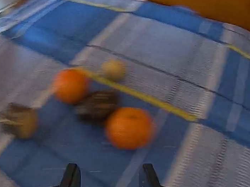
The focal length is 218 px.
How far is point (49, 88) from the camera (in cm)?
26.4
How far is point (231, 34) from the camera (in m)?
0.305
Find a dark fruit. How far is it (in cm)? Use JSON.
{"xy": [98, 106], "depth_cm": 20.7}
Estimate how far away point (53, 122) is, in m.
0.236
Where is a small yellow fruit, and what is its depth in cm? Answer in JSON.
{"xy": [114, 68], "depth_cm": 25.3}
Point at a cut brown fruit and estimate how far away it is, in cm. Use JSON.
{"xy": [20, 120], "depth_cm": 20.1}
